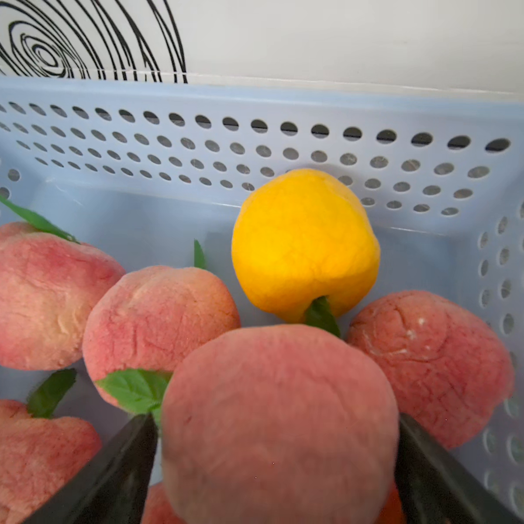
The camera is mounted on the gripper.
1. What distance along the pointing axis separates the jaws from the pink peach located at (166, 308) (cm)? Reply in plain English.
Only counting the approach direction, the pink peach located at (166, 308) is forward of the fingertip plane by 3.6 centimeters.
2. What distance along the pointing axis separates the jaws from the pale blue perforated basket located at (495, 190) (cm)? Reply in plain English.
Only counting the approach direction, the pale blue perforated basket located at (495, 190) is forward of the fingertip plane by 7.6 centimeters.
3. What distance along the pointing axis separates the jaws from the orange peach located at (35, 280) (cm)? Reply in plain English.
Only counting the approach direction, the orange peach located at (35, 280) is forward of the fingertip plane by 4.8 centimeters.
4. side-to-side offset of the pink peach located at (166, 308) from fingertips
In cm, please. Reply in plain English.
Measured left/right from the fingertips, the pink peach located at (166, 308) sits 4.4 centimeters left.
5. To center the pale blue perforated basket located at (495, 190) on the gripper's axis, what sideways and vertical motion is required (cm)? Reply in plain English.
In gripper coordinates, pointing the fingers straight at the pale blue perforated basket located at (495, 190) calls for a shift of 10.5 centimeters right and 5.4 centimeters up.
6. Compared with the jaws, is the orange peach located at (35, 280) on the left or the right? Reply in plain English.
Compared with the jaws, the orange peach located at (35, 280) is off to the left.
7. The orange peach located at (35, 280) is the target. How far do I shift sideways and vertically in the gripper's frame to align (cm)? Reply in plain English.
Aligning the claw with the orange peach located at (35, 280) in the gripper frame takes 10.5 centimeters left and 2.3 centimeters up.
